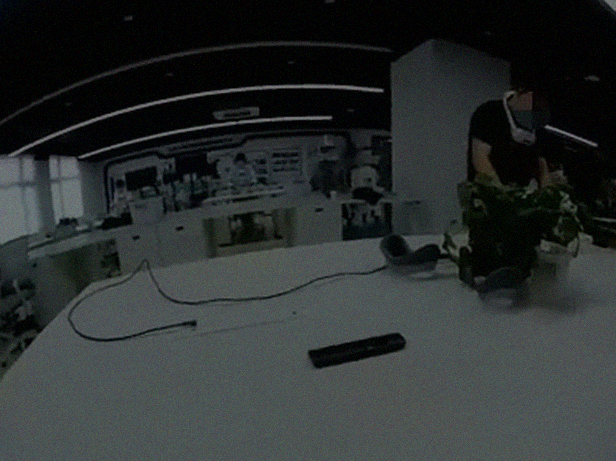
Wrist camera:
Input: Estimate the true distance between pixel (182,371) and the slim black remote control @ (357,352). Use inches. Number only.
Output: 10.7
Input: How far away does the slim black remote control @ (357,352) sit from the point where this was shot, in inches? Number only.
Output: 18.1
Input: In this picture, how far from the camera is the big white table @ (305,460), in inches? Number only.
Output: 10.8
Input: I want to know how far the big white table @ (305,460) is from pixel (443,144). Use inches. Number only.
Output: 114.9
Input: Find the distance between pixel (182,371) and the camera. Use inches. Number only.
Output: 17.9
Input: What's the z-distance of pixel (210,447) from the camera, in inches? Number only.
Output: 11.7
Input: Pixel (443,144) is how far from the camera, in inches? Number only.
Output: 108.0
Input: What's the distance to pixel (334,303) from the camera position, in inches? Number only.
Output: 26.3
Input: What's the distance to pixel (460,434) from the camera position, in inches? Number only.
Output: 11.1
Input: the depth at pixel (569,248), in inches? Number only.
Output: 24.2
